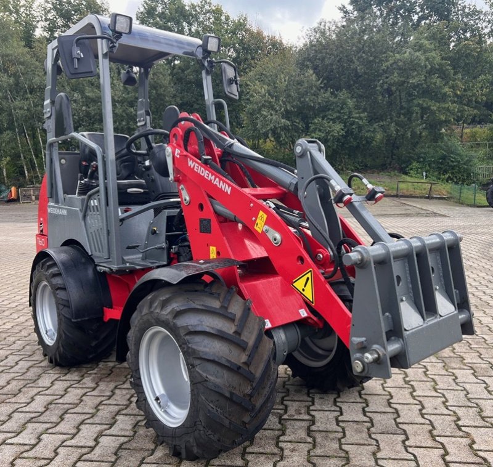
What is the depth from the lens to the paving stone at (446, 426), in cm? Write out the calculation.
Opposite edges: (423, 414), (467, 436)
Real span across the view ~ 31.9 cm
Span in the image = sqrt((467 - 423)**2 + (436 - 414)**2) = 49 px
Focal length ~ 510 px
Distance = focal length * real span / span in the image = 510 * 31.9 / 49 = 332.0 cm
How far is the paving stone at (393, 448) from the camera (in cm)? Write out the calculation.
Opposite edges: (376, 456), (413, 456)
Real span across the view ~ 22.2 cm
Span in the image = 413 - 376 = 37 px
Distance = focal length * real span / span in the image = 510 * 22.2 / 37 = 306.0 cm
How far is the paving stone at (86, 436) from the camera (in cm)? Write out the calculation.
Opposite edges: (63, 445), (108, 426)
Real span across the view ~ 30.8 cm
Span in the image = sqrt((108 - 63)**2 + (445 - 426)**2) = 49 px
Distance = focal length * real span / span in the image = 510 * 30.8 / 49 = 320.6 cm
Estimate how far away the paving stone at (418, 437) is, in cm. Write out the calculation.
Opposite edges: (400, 425), (440, 447)
Real span across the view ~ 28.2 cm
Span in the image = sqrt((440 - 400)**2 + (447 - 425)**2) = 46 px
Distance = focal length * real span / span in the image = 510 * 28.2 / 46 = 312.7 cm
